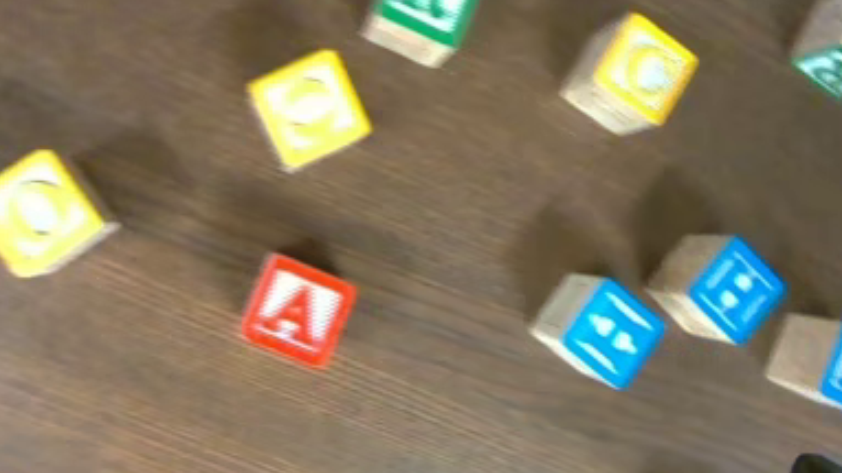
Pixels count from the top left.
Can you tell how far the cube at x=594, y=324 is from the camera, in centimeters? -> Close to 25.6 cm.
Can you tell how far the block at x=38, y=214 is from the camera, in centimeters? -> Close to 22.3 cm.
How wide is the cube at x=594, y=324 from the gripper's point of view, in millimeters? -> Just about 42 mm.
